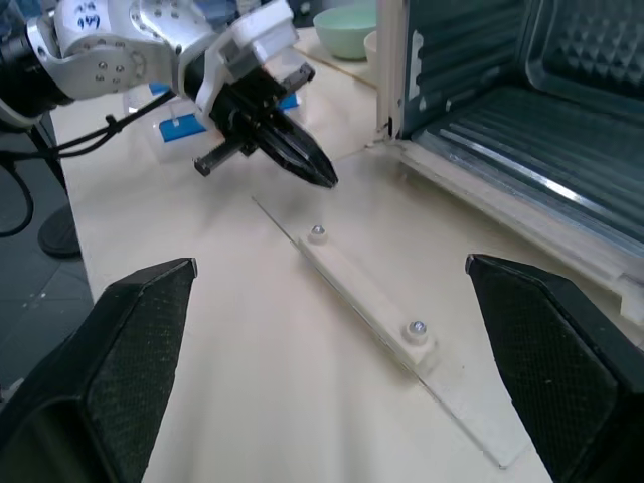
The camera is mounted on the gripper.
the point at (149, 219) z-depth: 36.5 centimeters
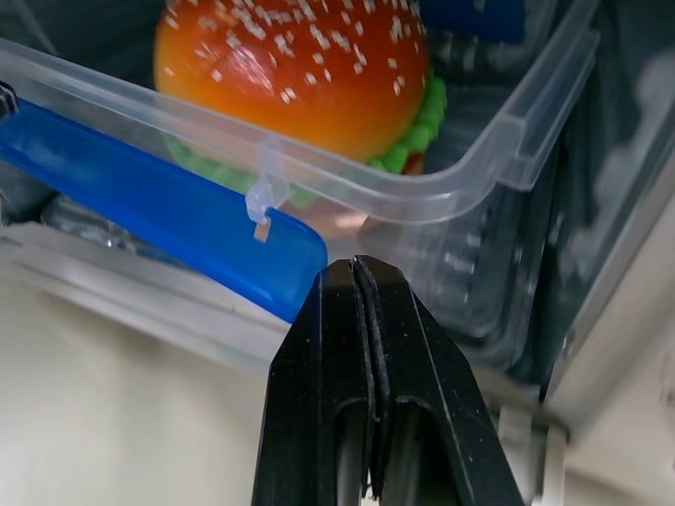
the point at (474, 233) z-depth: 17.1 centimeters
